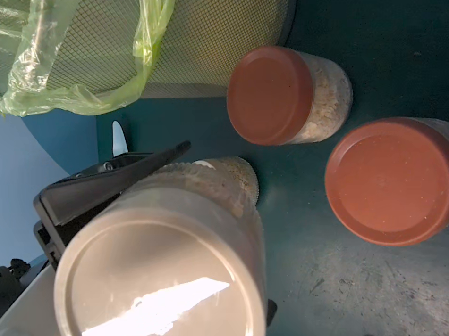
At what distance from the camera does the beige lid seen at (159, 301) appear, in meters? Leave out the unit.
0.108
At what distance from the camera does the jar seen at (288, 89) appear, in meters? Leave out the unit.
0.264
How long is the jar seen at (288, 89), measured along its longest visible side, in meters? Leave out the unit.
0.123
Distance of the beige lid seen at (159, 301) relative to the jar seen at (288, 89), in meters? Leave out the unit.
0.210
